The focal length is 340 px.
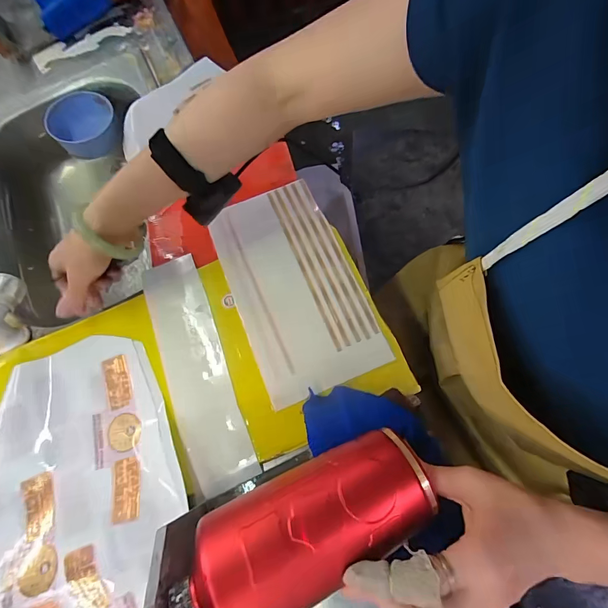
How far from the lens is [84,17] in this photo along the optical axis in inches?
24.52

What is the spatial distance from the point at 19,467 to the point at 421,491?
417 millimetres

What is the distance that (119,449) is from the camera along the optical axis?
378 mm

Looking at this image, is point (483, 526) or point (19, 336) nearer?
point (483, 526)

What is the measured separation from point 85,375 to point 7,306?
12.9 centimetres

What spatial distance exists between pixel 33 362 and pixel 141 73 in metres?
0.507

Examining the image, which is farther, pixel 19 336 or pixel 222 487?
pixel 19 336

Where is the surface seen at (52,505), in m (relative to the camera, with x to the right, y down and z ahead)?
(-0.265, 0.213, 0.361)

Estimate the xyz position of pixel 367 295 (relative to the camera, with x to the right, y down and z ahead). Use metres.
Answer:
(0.075, -0.010, 0.406)

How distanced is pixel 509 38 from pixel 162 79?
0.600 m

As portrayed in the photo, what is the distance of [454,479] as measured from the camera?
26.4 centimetres

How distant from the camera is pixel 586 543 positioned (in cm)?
24.2

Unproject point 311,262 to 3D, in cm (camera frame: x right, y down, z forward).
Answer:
(1.0, -5.2, 42.7)

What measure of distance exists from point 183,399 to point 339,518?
229mm

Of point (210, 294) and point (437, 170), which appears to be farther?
point (437, 170)

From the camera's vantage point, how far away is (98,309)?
1.455ft

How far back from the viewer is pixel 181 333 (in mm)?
423

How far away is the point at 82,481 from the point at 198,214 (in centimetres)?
31.7

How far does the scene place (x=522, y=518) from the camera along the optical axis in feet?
0.795

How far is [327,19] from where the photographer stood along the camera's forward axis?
27.6cm

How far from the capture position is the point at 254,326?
1.373ft

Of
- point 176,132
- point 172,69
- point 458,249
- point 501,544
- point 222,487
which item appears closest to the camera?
point 501,544

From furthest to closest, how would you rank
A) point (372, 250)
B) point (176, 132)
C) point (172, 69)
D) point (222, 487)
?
1. point (372, 250)
2. point (172, 69)
3. point (222, 487)
4. point (176, 132)
